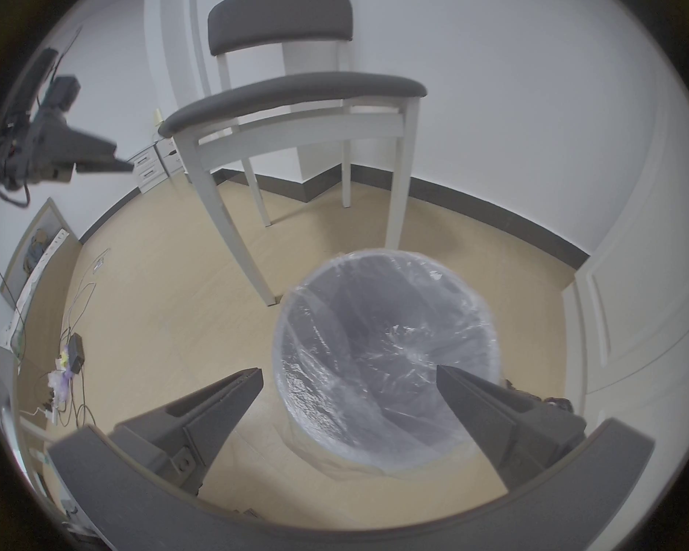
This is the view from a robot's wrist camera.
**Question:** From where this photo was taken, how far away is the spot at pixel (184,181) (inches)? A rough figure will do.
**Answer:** approximately 51 in

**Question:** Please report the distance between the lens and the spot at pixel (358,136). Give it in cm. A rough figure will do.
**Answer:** approximately 25 cm

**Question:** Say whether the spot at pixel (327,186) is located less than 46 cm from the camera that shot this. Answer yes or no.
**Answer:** no

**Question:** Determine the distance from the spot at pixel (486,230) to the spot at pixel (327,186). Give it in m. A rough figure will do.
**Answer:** approximately 0.73 m

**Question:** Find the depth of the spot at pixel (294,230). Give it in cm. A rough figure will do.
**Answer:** approximately 68 cm

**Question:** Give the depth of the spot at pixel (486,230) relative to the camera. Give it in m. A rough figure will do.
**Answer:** approximately 0.64 m

